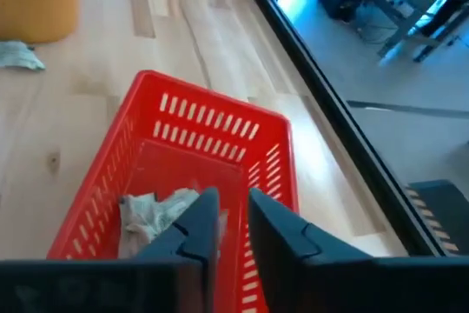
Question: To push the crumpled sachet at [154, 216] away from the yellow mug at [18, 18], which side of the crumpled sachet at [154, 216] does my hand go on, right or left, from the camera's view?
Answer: left

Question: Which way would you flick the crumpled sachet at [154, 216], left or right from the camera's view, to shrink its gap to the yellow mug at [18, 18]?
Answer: left

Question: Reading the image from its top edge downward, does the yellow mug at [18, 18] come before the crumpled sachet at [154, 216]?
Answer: yes

